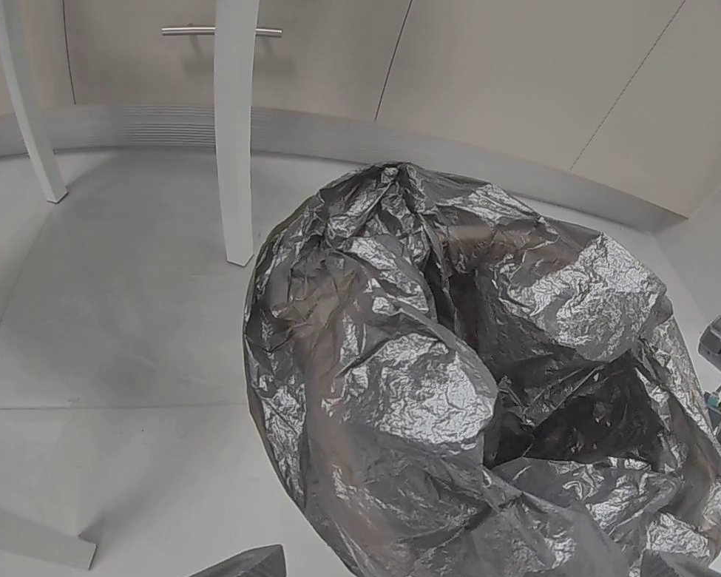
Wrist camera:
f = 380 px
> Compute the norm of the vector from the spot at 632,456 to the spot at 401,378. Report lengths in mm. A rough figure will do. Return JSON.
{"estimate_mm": 163}
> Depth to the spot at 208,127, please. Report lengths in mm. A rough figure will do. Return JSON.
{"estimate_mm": 633}
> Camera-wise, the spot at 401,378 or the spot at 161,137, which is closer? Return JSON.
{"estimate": "spot at 401,378"}
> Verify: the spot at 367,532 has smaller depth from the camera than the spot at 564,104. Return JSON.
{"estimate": true}
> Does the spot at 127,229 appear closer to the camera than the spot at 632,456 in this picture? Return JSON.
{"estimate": false}
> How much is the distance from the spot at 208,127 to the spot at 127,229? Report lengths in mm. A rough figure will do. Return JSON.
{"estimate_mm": 222}
